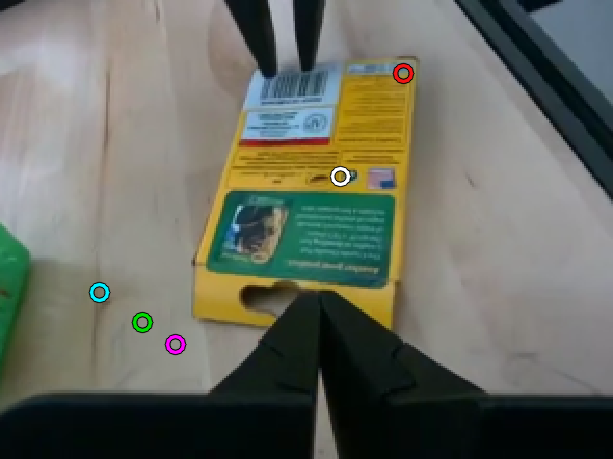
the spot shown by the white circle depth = 6.2 inches
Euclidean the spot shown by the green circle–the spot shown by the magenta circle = 0.7 inches
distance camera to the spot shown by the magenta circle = 5.7 inches
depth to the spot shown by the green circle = 6.0 inches
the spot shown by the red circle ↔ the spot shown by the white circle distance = 2.2 inches
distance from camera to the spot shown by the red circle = 6.8 inches
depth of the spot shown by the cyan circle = 6.4 inches
